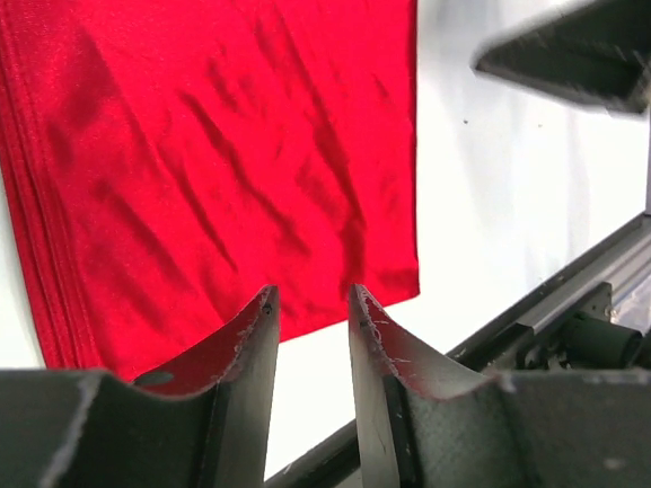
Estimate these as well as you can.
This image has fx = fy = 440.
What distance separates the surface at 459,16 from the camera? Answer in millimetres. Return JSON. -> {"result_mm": 320}
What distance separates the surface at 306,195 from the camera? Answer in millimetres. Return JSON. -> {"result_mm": 262}
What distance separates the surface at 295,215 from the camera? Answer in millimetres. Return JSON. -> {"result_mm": 260}
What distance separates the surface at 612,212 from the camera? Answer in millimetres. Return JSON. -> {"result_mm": 542}
